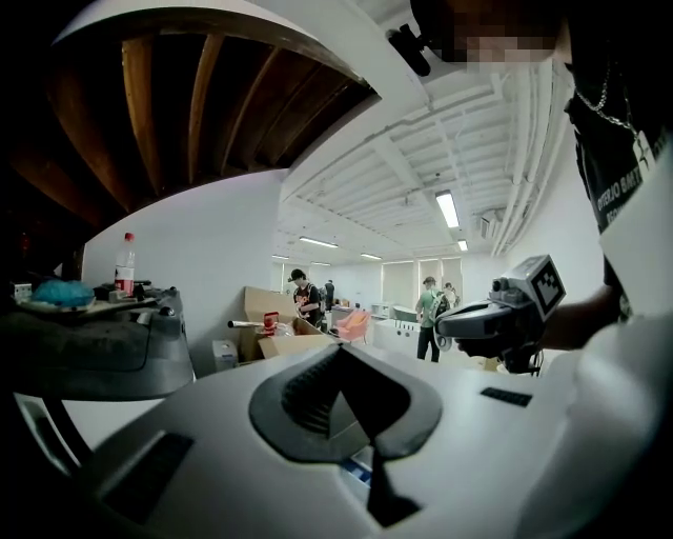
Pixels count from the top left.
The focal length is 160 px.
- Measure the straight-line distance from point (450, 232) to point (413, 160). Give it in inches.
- 106.2 in
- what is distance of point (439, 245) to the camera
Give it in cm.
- 474.7 cm
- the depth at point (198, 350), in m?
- 1.042 m
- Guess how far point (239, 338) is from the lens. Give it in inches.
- 46.3 in
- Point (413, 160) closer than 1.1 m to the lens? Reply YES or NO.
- NO
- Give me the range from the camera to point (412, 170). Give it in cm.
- 165.7 cm
